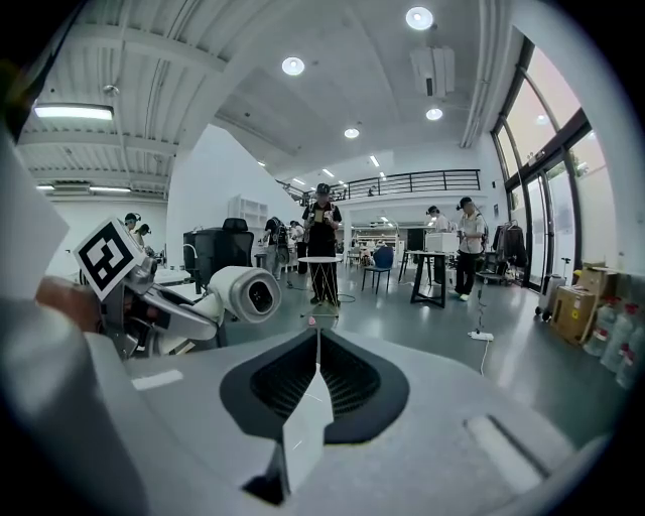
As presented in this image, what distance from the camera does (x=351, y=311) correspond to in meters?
1.718

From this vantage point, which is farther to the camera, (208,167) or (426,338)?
(208,167)

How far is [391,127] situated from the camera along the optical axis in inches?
167.99

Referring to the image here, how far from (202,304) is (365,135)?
6.928m

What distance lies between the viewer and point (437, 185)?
415.9 cm

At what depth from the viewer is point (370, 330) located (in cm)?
132.4

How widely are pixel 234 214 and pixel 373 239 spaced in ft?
15.980

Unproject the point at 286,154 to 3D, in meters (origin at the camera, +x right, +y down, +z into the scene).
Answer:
(-1.678, -4.835, 6.494)

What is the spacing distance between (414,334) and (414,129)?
6.363m

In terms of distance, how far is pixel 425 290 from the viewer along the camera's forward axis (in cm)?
241.0

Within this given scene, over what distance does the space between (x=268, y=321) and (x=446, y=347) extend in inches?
65.30

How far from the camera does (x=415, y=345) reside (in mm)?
1027

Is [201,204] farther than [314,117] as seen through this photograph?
No

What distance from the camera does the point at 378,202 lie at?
524.5cm

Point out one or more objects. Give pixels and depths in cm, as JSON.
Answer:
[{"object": "hair dryer", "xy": [245, 291], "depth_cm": 16.3}]

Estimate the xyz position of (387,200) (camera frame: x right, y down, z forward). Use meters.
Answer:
(2.393, -1.978, 5.084)

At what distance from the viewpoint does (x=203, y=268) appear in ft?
5.625

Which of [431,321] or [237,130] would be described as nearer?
[431,321]
